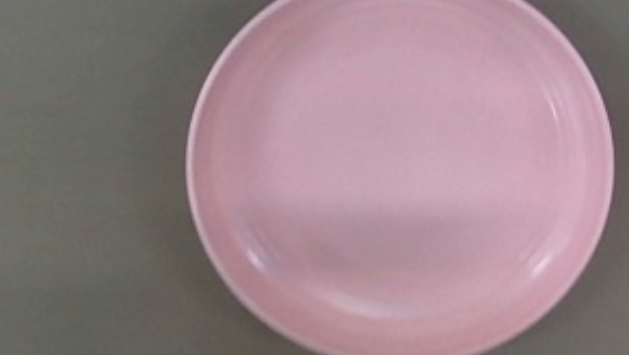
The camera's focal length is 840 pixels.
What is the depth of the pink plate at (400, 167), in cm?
39.1
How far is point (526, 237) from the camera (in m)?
0.424
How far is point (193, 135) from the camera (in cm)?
37.8
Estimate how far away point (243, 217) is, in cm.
41.2
